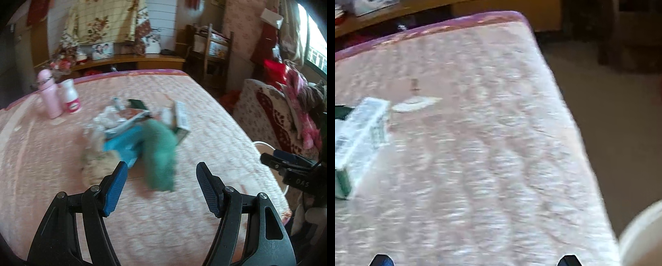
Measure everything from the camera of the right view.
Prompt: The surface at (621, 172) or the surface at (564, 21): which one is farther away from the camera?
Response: The farther one is the surface at (564, 21).

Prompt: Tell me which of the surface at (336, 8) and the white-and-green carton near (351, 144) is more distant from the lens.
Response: It's the surface at (336, 8).

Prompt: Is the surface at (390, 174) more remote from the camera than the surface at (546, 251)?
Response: Yes.

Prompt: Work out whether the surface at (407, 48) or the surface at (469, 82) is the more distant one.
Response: The surface at (407, 48) sits farther back.

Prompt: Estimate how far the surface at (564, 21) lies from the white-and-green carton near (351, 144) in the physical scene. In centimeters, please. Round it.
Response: I get 156 cm.

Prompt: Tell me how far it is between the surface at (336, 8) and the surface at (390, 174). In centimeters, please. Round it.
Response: I get 152 cm.

